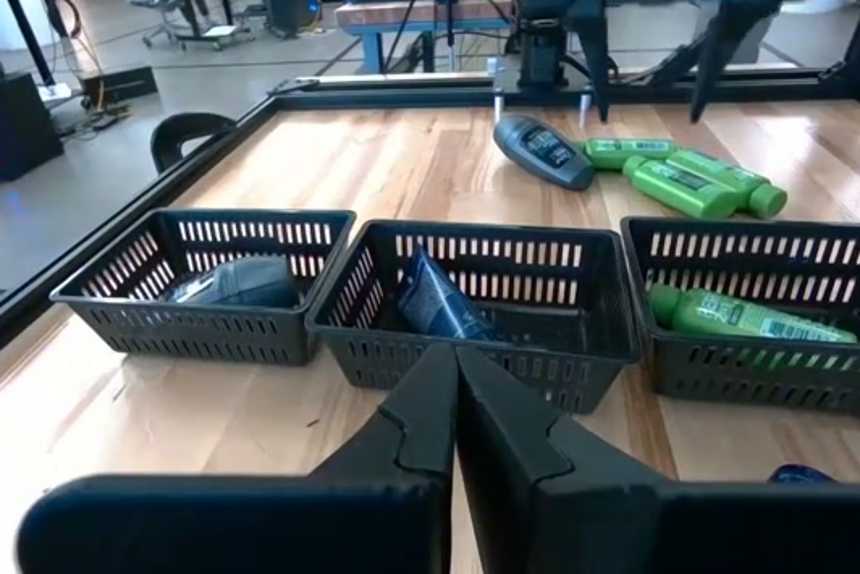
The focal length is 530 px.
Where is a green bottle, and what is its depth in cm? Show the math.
Position in the image: (762, 196)
Endpoints: (673, 154), (782, 208)
Apparent size = √((782 − 673)² + (208 − 154)²) = 122 px
Physical size ≈ 10.2 cm
Distance = focal length × physical size / apparent size = 530 × 10.2 / 122 = 44.3 cm
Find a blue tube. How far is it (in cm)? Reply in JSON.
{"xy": [434, 306], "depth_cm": 30.8}
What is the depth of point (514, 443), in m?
0.07
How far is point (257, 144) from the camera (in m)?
0.65
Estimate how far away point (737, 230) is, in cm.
30.9
